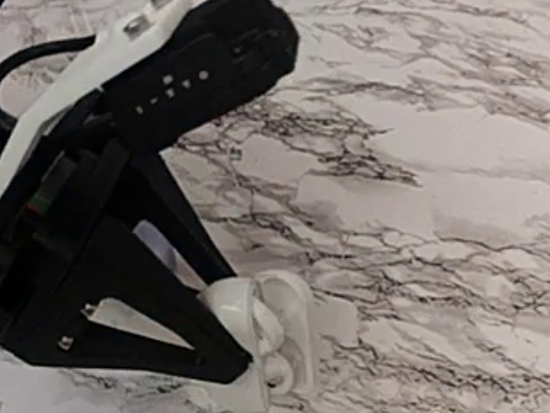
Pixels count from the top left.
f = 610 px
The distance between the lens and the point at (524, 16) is 21.2 in.
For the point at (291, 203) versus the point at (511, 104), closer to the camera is the point at (291, 203).
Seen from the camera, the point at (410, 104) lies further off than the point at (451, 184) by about 2.4 in.
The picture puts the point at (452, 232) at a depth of 14.3 in.
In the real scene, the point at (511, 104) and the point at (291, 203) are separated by 7.8 in, point to point.
